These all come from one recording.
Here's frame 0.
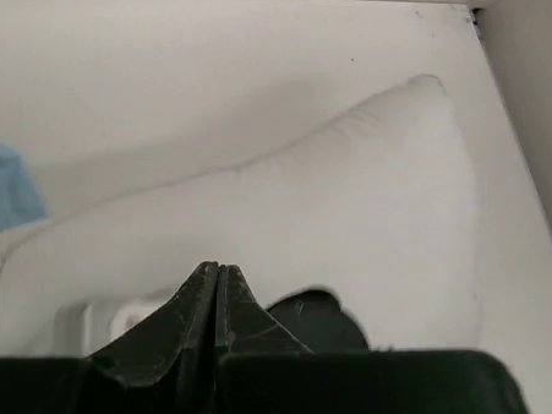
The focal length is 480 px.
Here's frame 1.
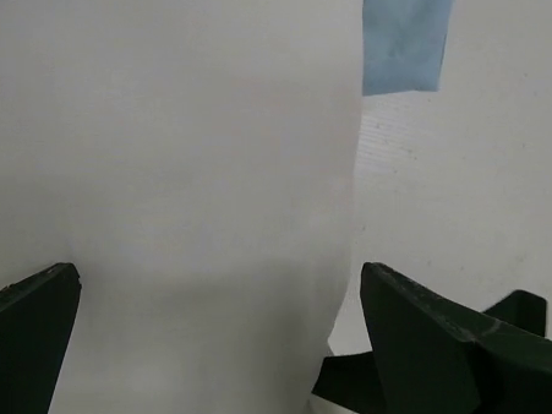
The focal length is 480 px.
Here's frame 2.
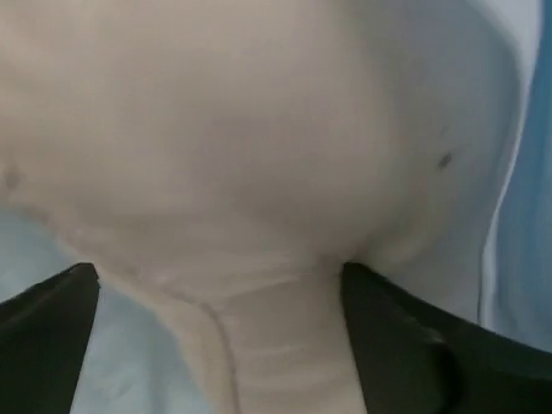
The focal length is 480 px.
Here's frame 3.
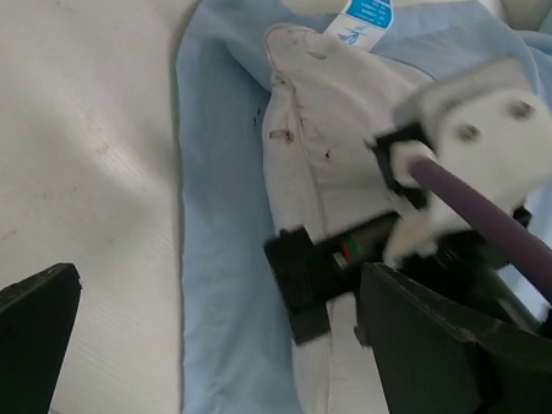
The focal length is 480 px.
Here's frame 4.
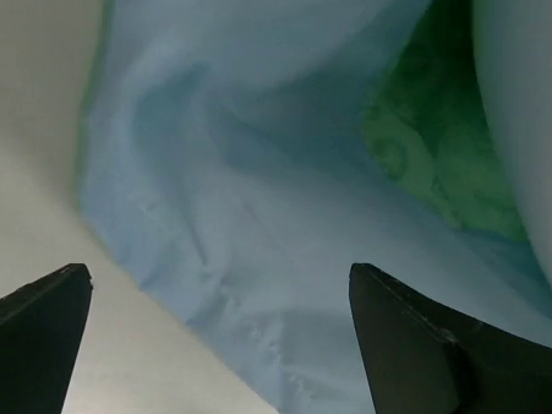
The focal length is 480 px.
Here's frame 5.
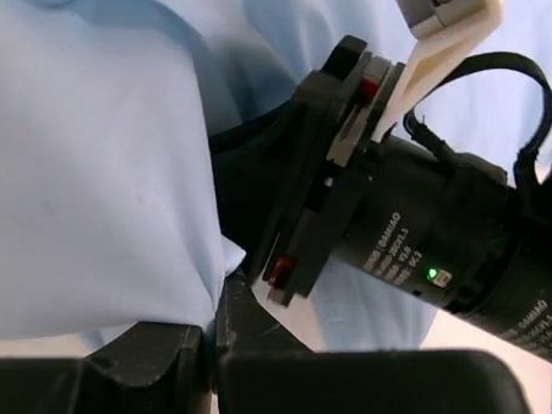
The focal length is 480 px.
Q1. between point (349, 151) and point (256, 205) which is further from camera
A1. point (256, 205)

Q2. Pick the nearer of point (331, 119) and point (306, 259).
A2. point (331, 119)

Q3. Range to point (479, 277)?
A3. 17.9 cm

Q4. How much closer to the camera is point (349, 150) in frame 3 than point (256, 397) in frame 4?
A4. 6.8 cm

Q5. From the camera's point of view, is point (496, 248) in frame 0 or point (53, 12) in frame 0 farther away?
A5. point (496, 248) in frame 0

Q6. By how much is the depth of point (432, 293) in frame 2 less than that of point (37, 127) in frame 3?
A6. 14.7 cm

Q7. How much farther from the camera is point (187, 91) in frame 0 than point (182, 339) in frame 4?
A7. 26.4 cm

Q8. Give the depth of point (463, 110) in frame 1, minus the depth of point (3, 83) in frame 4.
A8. 14.1 cm

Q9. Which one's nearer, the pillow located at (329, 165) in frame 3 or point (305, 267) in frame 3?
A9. point (305, 267) in frame 3

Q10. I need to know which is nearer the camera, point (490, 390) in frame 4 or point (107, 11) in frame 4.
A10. point (490, 390) in frame 4

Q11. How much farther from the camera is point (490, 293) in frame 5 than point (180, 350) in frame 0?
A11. 10.0 cm

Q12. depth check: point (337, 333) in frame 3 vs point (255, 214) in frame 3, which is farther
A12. point (255, 214) in frame 3

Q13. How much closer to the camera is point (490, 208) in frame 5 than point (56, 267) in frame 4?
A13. 10.2 cm

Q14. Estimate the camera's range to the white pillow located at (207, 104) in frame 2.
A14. 13.8 cm

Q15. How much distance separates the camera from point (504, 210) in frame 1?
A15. 42.0 cm

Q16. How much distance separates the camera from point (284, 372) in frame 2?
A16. 16.3 cm

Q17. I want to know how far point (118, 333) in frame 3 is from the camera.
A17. 34.0 cm

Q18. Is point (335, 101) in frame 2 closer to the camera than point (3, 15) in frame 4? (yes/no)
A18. yes

